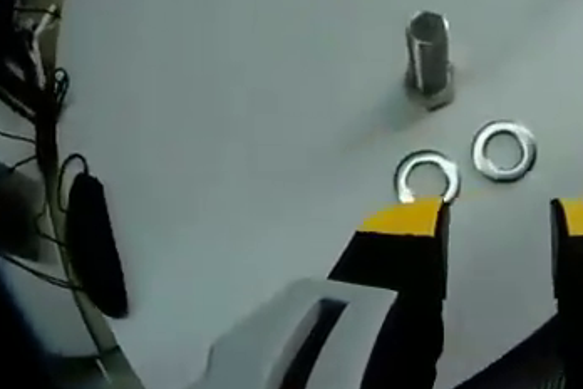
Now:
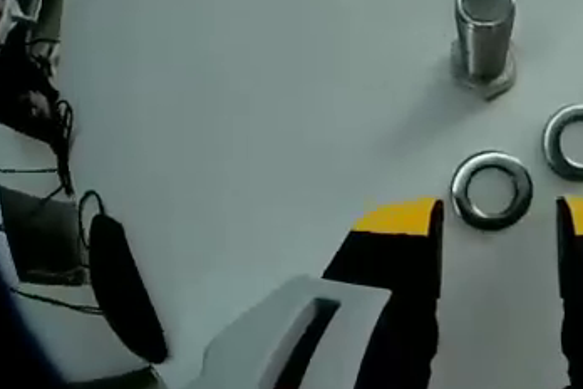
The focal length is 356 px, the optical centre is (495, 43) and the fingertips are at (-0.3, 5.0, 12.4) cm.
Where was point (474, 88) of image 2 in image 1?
[420, 99]
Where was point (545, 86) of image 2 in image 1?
[480, 103]
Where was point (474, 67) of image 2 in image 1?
[421, 82]
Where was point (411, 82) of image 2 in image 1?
[370, 92]
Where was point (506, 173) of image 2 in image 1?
[440, 171]
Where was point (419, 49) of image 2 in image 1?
[377, 65]
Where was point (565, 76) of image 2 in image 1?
[497, 97]
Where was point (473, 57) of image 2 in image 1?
[420, 74]
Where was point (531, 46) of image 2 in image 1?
[473, 70]
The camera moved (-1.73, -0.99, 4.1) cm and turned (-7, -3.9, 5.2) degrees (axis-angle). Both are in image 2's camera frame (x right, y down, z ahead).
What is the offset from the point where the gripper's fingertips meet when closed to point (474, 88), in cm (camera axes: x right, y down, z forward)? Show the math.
In image 1: (420, 99)
Lens distortion: small
Without the rotation = (420, 99) rotated by (7, 3.9, -5.2) degrees = (449, 60)
Shift in y = 60 − 88 = -28 px
Pixels from centre = 60 − 43 = 17 px
Depth = (focal length × move down − pixels from centre × move ahead) ÷ shift = (356 × (-0.99) − 17 × 4.1) ÷ (-28) = (-352.44 − 69.7) ÷ (-28) = -422.14 ÷ (-28) = 15.1 cm
Right of the camera = (x − centre x) × depth ÷ focal length = (474 − 495) × 15.1 ÷ 356 = -0.9 cm
Down from the camera = (y − centre y) × depth ÷ focal length = (88 − 43) × 15.1 ÷ 356 = 1.9 cm
From the fingertips = (right, down, depth) − fingertips = (-0.9, 1.9, 15.1) − (-0.3, 5.0, 12.4) = (-0.6, -3.1, 2.7) cm
Between the fingers? no
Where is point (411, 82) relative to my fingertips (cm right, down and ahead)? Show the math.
In image 1: (370, 92)
Lens distortion: small
Without the rotation = (370, 92) rotated by (7, 3.9, -5.2) degrees = (401, 57)
Shift in y = 57 − 82 = -25 px
Pixels from centre = 57 − 43 = 14 px
Depth = (focal length × move down − pixels from centre × move ahead) ÷ shift = (356 × (-0.99) − 14 × 4.1) ÷ (-25) = (-352.44 − 57.4) ÷ (-25) = -409.84 ÷ (-25) = 16.4 cm
Right of the camera ≈ -4.0 cm
Down from the camera ≈ 1.9 cm
From the fingertips = (right, down, depth) − fingertips = (-4.0, 1.9, 16.4) − (-0.3, 5.0, 12.4) = (-3.7, -3.1, 4.0) cm
Between the fingers? no
